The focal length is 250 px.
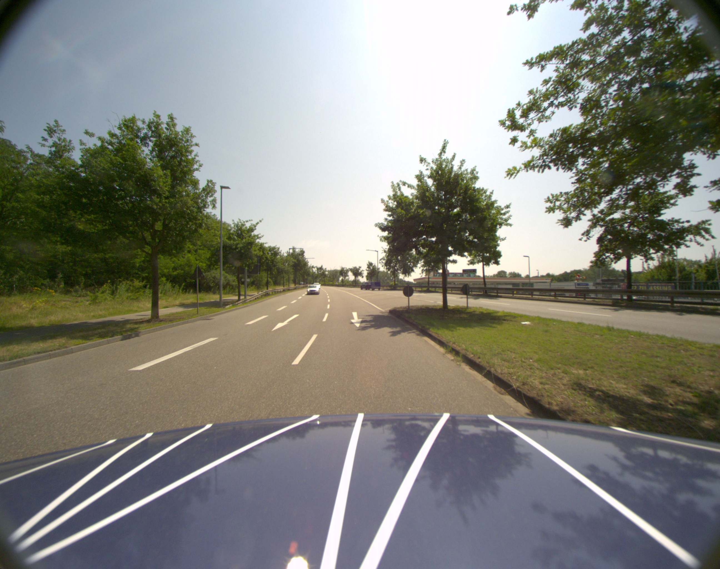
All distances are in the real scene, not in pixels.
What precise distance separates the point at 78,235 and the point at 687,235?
26534mm

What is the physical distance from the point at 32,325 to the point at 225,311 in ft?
25.4

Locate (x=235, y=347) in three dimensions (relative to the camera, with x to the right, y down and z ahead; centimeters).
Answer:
(-371, 177, 746)

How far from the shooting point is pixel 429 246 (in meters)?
14.5

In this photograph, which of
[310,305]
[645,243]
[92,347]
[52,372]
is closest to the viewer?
[52,372]

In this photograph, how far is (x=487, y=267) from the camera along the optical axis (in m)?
25.6

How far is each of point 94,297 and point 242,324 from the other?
545 inches

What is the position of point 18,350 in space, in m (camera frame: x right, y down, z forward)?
(-9.29, 1.72, 6.84)

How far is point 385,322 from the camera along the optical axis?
10.7m

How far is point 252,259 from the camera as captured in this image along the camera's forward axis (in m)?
24.3

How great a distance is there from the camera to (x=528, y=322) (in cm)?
912

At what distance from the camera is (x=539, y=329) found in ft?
26.2

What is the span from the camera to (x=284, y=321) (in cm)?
1253

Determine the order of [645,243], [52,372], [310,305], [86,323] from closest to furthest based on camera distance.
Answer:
[52,372], [86,323], [645,243], [310,305]

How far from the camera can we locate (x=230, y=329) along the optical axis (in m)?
10.5

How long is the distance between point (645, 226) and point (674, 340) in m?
10.3

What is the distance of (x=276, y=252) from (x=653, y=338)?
34374 mm

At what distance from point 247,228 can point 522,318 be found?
2183 centimetres

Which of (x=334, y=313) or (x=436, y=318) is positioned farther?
(x=334, y=313)

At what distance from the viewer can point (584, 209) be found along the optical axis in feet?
12.0

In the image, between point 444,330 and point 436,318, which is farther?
point 436,318

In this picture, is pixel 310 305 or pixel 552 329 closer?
pixel 552 329

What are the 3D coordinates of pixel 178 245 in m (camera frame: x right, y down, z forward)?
(-9.11, -2.09, 12.56)
